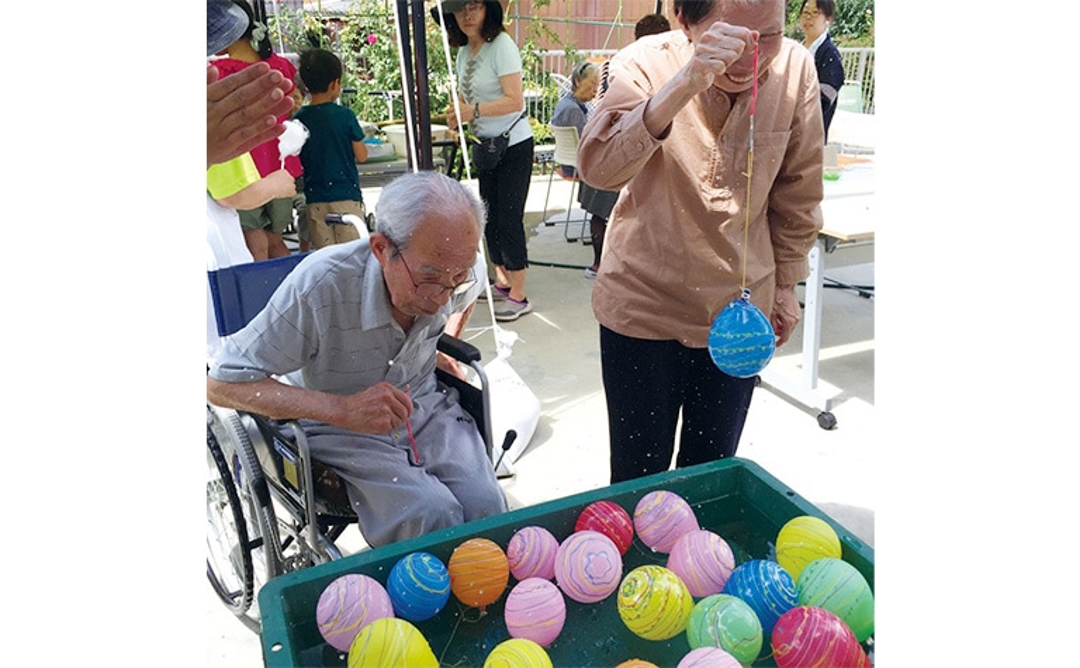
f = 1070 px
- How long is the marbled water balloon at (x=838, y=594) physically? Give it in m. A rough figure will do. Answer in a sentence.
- Measured along its longest side, the marbled water balloon at (x=838, y=594) is about 0.1 m.
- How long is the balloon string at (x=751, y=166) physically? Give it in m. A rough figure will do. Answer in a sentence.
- Measured along its longest side, the balloon string at (x=751, y=166) is about 0.4 m.
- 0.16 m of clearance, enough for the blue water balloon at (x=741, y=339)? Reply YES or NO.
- YES.
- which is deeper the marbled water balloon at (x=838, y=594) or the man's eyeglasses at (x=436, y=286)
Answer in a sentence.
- Of the pair the marbled water balloon at (x=838, y=594) and the man's eyeglasses at (x=436, y=286), the one farther out is the man's eyeglasses.
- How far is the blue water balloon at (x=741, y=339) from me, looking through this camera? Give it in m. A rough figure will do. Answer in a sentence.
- The camera is separated from the blue water balloon at (x=741, y=339) by 1.5 m.
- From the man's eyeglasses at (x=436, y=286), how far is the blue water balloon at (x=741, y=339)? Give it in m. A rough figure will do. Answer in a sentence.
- The Euclidean distance from the man's eyeglasses at (x=436, y=286) to the blue water balloon at (x=741, y=339) measures 0.4 m.
